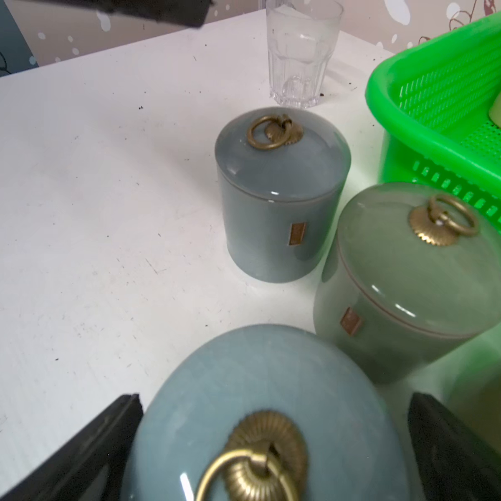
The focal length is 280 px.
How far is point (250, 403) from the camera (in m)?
0.08
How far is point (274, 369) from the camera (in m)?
0.09
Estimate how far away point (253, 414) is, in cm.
7.7
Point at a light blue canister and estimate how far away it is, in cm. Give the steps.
Position in the image: (251, 373)
Endpoints: (145, 412), (386, 412)
Size in the image = 386 - 145 = 241 px
Physical size: about 7.2 cm
Depth = focal length * physical size / size in the image = 280 * 7.2 / 241 = 8.4 cm
